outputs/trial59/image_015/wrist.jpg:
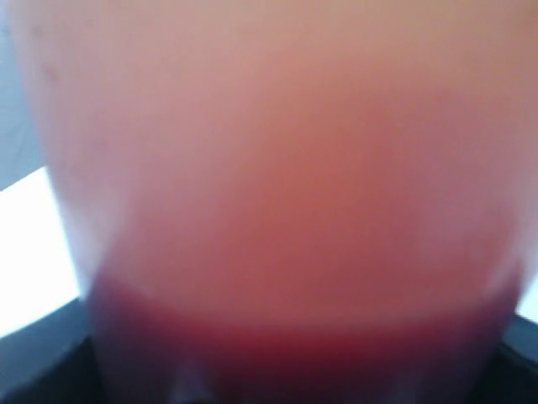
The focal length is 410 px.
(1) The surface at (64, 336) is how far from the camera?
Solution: 0.070 meters.
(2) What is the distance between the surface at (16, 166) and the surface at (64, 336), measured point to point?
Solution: 0.873 meters.
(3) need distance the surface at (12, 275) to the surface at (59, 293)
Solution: 0.051 meters.
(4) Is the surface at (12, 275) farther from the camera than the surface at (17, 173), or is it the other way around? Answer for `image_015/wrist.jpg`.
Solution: The surface at (17, 173).
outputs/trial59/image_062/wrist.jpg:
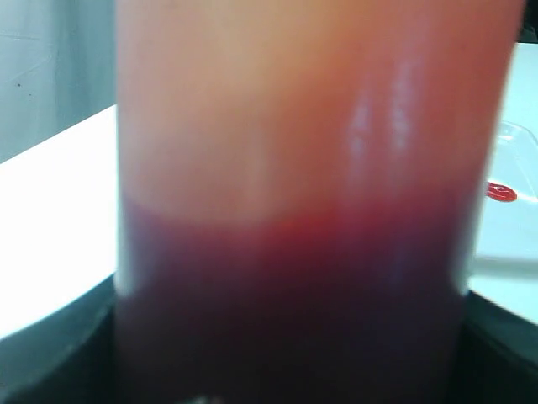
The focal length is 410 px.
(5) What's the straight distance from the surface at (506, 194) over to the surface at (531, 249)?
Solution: 0.061 meters.
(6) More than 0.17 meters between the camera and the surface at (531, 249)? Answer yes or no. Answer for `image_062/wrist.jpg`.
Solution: Yes.
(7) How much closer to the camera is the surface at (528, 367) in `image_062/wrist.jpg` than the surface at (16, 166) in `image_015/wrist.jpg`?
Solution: 0.746 meters.
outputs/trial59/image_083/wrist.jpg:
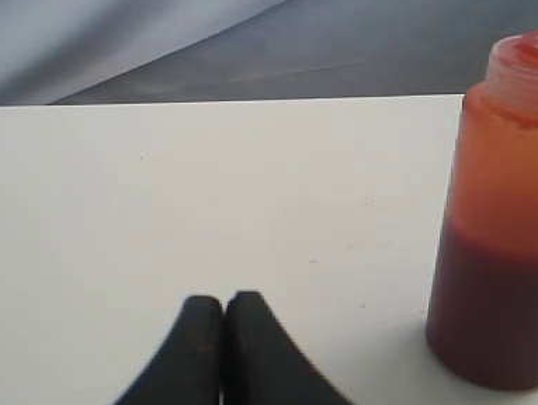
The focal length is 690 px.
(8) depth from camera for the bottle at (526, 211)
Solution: 0.320 meters.
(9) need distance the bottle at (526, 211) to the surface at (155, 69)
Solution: 0.892 meters.
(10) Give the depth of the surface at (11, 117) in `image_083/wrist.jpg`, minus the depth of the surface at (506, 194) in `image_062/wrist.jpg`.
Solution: 0.327 meters.
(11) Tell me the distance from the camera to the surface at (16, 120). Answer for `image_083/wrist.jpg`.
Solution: 0.659 meters.
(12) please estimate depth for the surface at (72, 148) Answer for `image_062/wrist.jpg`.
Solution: 0.475 meters.
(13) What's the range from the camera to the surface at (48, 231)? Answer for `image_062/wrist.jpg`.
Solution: 0.350 meters.
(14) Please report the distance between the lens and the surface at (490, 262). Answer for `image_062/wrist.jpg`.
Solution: 0.281 meters.
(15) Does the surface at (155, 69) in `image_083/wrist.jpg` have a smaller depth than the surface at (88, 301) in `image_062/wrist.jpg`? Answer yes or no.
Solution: No.
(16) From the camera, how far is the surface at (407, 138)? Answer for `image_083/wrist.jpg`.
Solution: 0.629 meters.
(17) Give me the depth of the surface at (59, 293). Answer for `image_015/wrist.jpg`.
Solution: 0.281 meters.
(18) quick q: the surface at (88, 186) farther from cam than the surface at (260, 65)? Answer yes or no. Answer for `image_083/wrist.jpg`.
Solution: No.
